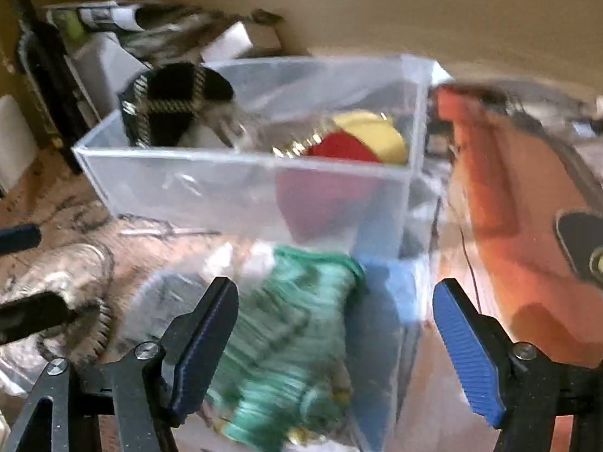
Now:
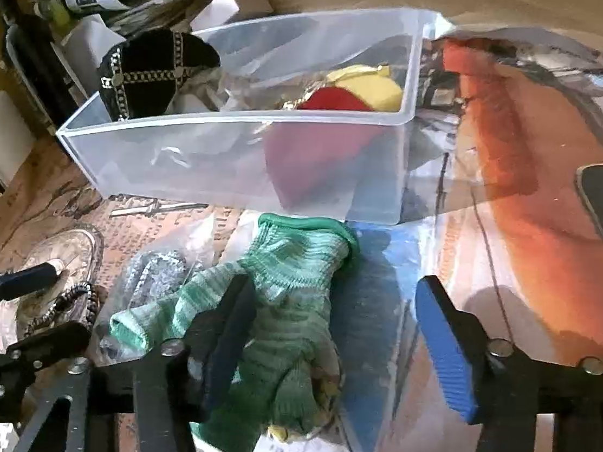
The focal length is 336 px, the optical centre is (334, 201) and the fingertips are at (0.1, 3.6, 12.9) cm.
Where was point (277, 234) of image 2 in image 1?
[292, 264]
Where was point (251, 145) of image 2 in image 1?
[263, 180]
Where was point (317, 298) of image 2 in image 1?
[333, 321]
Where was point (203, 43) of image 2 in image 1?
[222, 79]
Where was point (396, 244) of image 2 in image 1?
[395, 277]
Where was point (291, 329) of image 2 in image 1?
[313, 346]
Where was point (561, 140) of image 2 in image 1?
[543, 187]
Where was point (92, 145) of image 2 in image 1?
[107, 165]
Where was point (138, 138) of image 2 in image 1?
[153, 164]
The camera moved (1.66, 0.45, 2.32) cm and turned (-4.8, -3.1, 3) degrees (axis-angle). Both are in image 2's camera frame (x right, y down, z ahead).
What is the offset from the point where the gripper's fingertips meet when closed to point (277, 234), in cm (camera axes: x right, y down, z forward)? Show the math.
Same point in image 1: (292, 264)
Lens distortion: small
Without the rotation = (292, 264) rotated by (4.8, 3.1, -3) degrees = (313, 237)
Shift in x = 313 - 277 = 36 px
Pixels from centre = 313 - 334 = -21 px
Depth = (focal length × move right - pixels from centre × move ahead) / shift = (336 × 1.66 - (-21) × 2.32) / 36 = (557.76 - (-48.72)) / 36 = 606.48 / 36 = 16.8 cm
Right of the camera = (x - centre x) × depth / focal length = (277 - 334) × 16.8 / 336 = -2.9 cm
Down from the camera = (y - centre y) × depth / focal length = (234 - 201) × 16.8 / 336 = 1.6 cm
Offset = (right, down, depth) - fingertips = (-2.9, 1.6, 16.8) - (0.1, 3.6, 12.9) = (-3.0, -2.0, 3.9) cm
Is that point where the fingertips would close? no
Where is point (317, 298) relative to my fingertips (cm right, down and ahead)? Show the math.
Same point in image 1: (333, 321)
Lens distortion: small
Without the rotation = (333, 321) rotated by (4.8, 3.1, -3) degrees = (356, 290)
Shift in x = 356 - 317 = 39 px
Pixels from centre = 356 - 334 = 22 px
Depth = (focal length × move right - pixels from centre × move ahead) / shift = (336 × 1.66 - 22 × 2.32) / 39 = (557.76 - 51.04) / 39 = 506.72 / 39 = 13.0 cm
Right of the camera ≈ -0.7 cm
Down from the camera ≈ 3.9 cm
Offset = (right, down, depth) - fingertips = (-0.7, 3.9, 13.0) - (0.1, 3.6, 12.9) = (-0.8, 0.3, 0.1) cm
Is that point where the fingertips would close? yes
